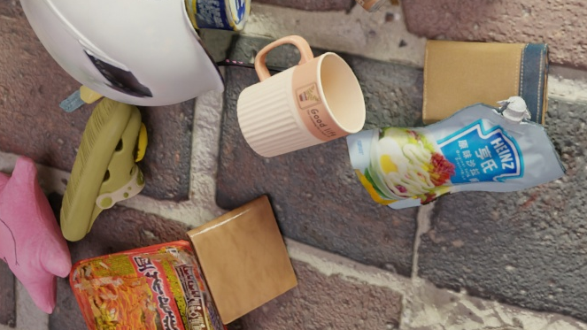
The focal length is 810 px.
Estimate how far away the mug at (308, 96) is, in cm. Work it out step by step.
Endpoints: (237, 102), (365, 102)
Real size ≈ 13.1 cm
Apparent size = 365 − 237 = 128 px
Distance from the camera = focal length × real size / apparent size = 810 × 13.1 / 128 = 82.9 cm
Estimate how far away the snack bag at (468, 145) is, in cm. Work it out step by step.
Endpoints: (356, 174), (548, 137)
Real size ≈ 19.1 cm
Apparent size = √((548 − 356)² + (174 − 137)²) = 196 px
Distance from the camera = focal length × real size / apparent size = 810 × 19.1 / 196 = 78.9 cm
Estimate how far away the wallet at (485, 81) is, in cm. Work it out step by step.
Endpoints: (423, 81), (547, 81)
Real size ≈ 11.9 cm
Apparent size = 547 − 423 = 124 px
Distance from the camera = focal length × real size / apparent size = 810 × 11.9 / 124 = 77.7 cm
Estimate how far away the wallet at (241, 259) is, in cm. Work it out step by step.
Endpoints: (226, 212), (264, 304)
Real size ≈ 11.1 cm
Apparent size = √((264 − 226)² + (304 − 212)²) = 100 px
Distance from the camera = focal length × real size / apparent size = 810 × 11.1 / 100 = 89.9 cm
